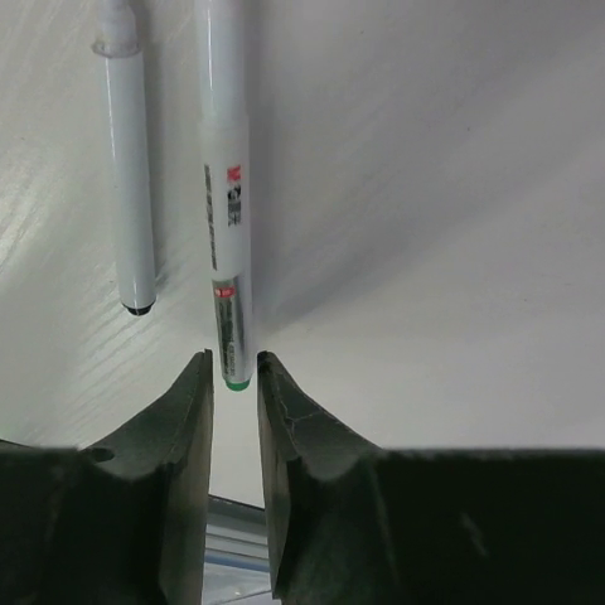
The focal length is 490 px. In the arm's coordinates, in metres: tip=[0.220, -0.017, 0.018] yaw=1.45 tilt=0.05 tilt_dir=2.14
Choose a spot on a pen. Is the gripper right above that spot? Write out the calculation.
Pen: pixel (221, 18)
Going straight down, the gripper lands at: (235, 359)
Error right in the picture ≈ -0.002 m
Error up in the picture ≈ 0.093 m
Picture right, in the arm's axes = (cos(yaw), sin(yaw)) = (cos(1.45), sin(1.45)) = (0.121, 0.993)
Picture up, in the arm's axes = (-sin(yaw), cos(yaw)) = (-0.993, 0.121)
Move = error right × picture right + error up × picture up = -0.002 × (0.121, 0.993) + 0.093 × (-0.993, 0.121) = (-0.093, 0.009) m
Target = tip + move = (0.220, -0.017) + (-0.093, 0.009) = (0.127, -0.008) m
Distance to move = √((-0.093)² + 0.009²) = 0.093 m
Lined up (within 0.02 m)? 0.093 ≥ 0.02, so no
